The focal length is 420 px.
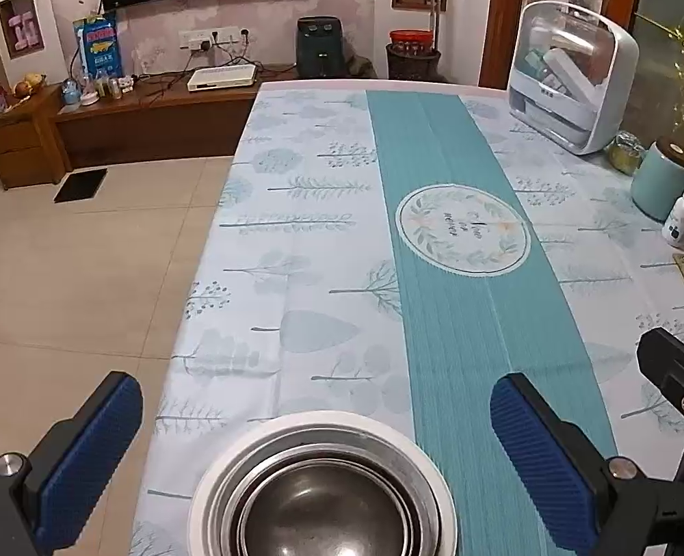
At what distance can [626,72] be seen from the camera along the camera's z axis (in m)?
0.610

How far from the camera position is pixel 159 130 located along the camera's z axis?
188.6cm

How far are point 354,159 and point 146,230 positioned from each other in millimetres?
1277

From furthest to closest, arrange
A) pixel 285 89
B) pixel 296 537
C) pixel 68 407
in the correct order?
pixel 68 407 → pixel 285 89 → pixel 296 537

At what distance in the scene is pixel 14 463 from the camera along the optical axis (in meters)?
0.062

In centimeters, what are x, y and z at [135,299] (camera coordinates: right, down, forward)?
(-74.3, 8.6, 139.4)

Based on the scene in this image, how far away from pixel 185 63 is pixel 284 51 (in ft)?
1.837

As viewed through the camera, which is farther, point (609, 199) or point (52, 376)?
point (52, 376)

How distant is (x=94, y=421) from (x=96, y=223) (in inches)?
75.45

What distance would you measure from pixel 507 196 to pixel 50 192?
221.3cm

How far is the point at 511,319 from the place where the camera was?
473 mm

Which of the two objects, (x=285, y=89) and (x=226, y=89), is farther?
(x=226, y=89)

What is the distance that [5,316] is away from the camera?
1283mm

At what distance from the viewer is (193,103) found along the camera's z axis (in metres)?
1.784

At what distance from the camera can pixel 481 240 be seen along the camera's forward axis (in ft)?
1.859

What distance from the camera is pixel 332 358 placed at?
43.6 centimetres

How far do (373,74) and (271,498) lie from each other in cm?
202.7

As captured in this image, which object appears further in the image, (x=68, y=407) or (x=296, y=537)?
(x=68, y=407)

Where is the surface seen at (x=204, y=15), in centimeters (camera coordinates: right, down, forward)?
(-69.2, -135.7, 178.5)

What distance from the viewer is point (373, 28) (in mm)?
1846

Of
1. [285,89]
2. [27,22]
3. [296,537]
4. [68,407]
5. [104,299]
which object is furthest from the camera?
[27,22]

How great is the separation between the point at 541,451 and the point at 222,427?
0.346 meters

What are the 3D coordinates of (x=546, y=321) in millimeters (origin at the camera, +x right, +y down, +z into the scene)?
(251, 55, 472)
